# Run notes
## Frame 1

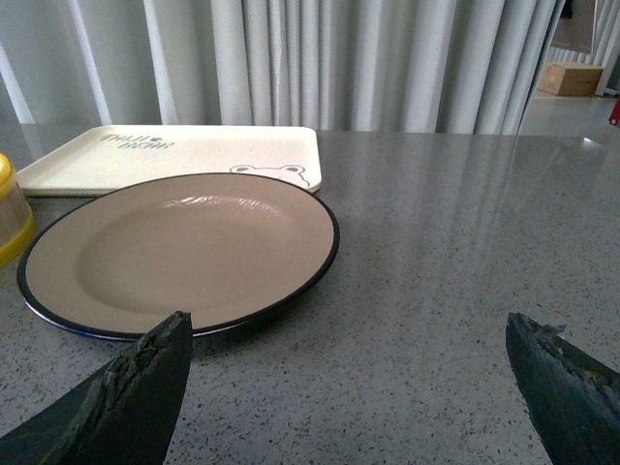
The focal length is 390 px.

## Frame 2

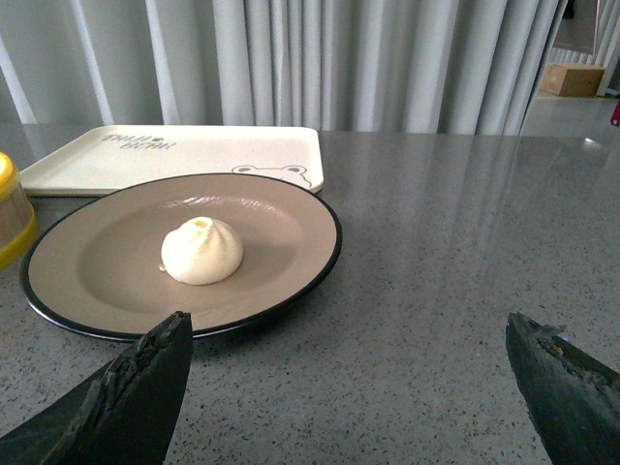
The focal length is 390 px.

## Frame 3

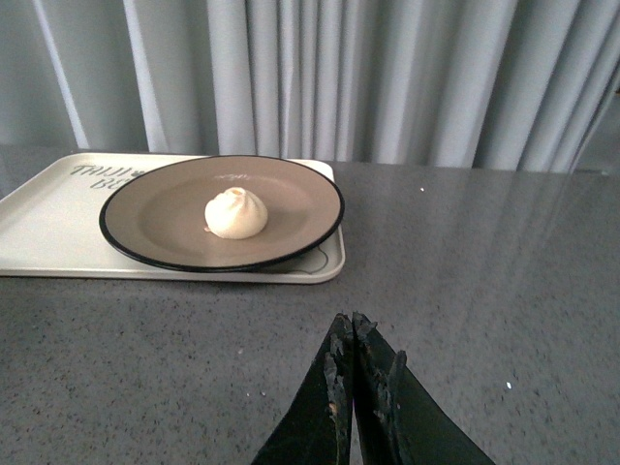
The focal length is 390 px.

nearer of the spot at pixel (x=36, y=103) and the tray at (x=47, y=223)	The tray at (x=47, y=223)
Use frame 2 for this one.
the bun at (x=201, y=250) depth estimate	0.27 m
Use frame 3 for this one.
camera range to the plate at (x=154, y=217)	0.38 m
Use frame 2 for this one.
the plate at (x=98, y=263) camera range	0.29 m
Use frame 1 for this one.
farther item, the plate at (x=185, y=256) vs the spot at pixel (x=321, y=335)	The plate at (x=185, y=256)
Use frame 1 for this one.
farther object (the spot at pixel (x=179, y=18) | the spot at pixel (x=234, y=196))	The spot at pixel (x=179, y=18)
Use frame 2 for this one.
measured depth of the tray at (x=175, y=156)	0.58 m
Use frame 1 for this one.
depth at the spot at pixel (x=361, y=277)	0.33 m
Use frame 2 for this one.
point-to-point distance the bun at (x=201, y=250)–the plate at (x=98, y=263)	0.09 m
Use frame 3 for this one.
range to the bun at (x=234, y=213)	0.35 m
